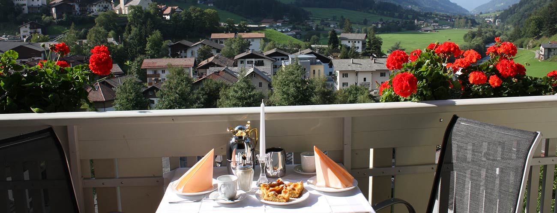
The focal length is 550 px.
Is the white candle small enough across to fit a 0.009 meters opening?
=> no
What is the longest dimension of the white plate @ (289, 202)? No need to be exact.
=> 0.2 meters
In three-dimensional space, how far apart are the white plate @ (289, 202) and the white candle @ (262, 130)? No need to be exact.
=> 0.3 meters
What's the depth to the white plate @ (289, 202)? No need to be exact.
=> 2.0 meters
